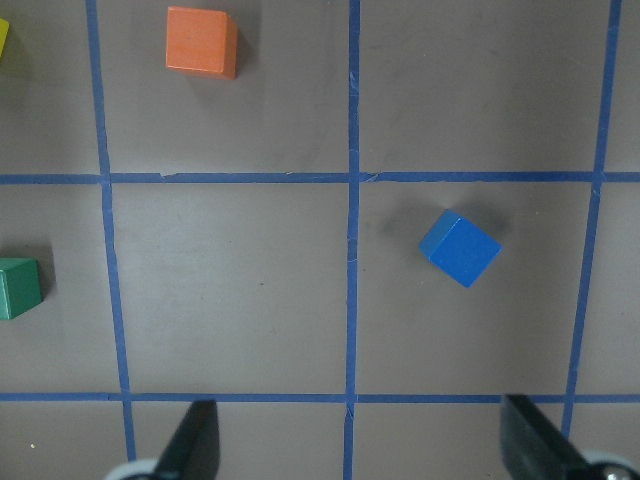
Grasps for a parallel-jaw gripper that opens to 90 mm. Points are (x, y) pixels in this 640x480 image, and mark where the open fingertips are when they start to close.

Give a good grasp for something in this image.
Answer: [[421, 217], [497, 264]]

